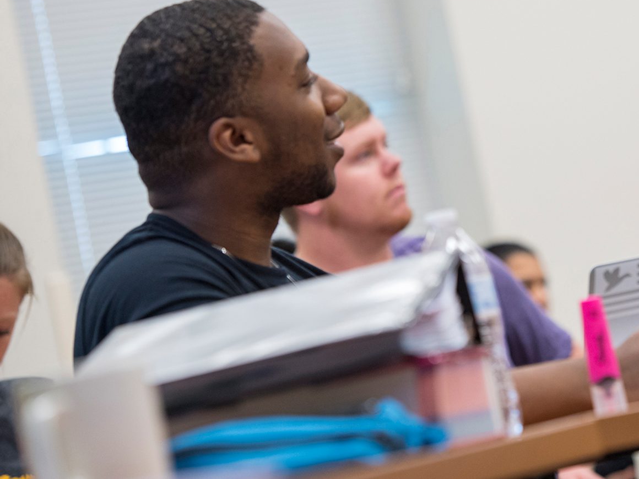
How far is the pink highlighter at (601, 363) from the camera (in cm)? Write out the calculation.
Edges: (589, 295), (613, 414)
Physical size ≈ 12.3 cm
Apparent size = √((613 − 589)² + (414 − 295)²) = 121 px
Focal length ≈ 4180 px
Distance = focal length × physical size / apparent size = 4180 × 12.3 / 121 = 424.9 cm
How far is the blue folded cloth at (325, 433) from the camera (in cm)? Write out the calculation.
Edges: (174, 462), (441, 426)
Physical size ≈ 24.3 cm
Apparent size = √((441 − 174)² + (462 − 426)²) = 269 px
Distance = focal length × physical size / apparent size = 4180 × 24.3 / 269 = 377.6 cm
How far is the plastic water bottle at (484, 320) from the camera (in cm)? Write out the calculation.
Edges: (426, 216), (521, 427)
Physical size ≈ 23.2 cm
Apparent size = √((521 − 426)² + (427 − 216)²) = 231 px
Distance = focal length × physical size / apparent size = 4180 × 23.2 / 231 = 419.8 cm
